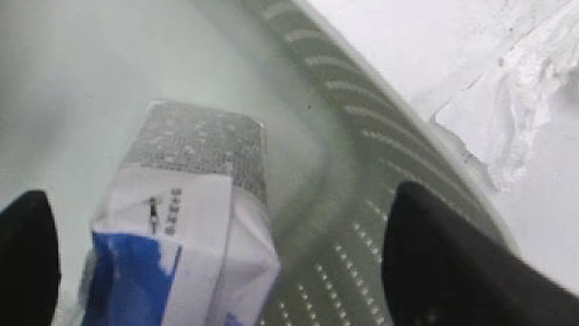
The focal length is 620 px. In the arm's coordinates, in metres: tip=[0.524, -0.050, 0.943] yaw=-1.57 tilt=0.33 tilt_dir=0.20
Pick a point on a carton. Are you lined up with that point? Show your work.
Carton: at (181, 308)
Where the gripper would land: (223, 239)
Offset right in the picture ≈ -0.008 m
Offset up in the picture ≈ -0.012 m
Picture right, in the arm's axes = (cos(yaw), sin(yaw)) = (cos(-1.57), sin(-1.57)) = (0.001, -1.000)
Picture up, in the arm's axes = (-sin(yaw), cos(yaw)) = (1.000, 0.001)
Move = offset right × picture right + offset up × picture up = -0.008 × (0.001, -1.000) + (-0.012) × (1.000, 0.001) = (-0.012, 0.008) m
New position = tip + move = (0.524, -0.050) + (-0.012, 0.008) = (0.512, -0.042) m
Length of the move = √((-0.012)² + 0.008²) = 0.014 m
Lined up (within 0.02 m)? 0.014 < 0.02, so yes
